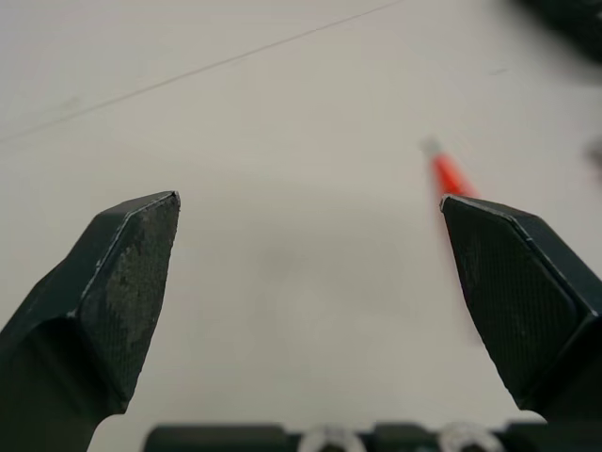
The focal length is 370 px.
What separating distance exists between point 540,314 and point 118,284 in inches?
2.84

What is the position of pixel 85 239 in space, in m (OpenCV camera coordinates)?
(-0.039, 0.003, 0.066)

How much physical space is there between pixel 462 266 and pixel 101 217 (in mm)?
80

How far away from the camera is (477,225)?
8.1 cm

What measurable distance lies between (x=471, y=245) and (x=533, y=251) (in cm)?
1.9

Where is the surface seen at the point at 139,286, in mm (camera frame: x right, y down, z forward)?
(-32, 12, 71)

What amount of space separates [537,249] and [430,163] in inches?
6.79

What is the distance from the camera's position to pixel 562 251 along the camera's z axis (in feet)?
0.21

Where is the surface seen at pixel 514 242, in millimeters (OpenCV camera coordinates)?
(39, 3, 68)

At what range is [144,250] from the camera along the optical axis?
0.243 feet

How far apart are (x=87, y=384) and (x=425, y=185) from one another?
194 millimetres

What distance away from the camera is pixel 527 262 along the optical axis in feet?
0.21

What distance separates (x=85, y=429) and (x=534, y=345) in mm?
77

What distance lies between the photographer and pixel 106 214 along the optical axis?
7.3 cm

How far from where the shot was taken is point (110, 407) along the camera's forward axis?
0.217 feet

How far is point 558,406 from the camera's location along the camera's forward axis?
6.1cm

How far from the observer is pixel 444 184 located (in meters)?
0.21

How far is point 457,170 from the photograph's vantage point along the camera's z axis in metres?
0.22
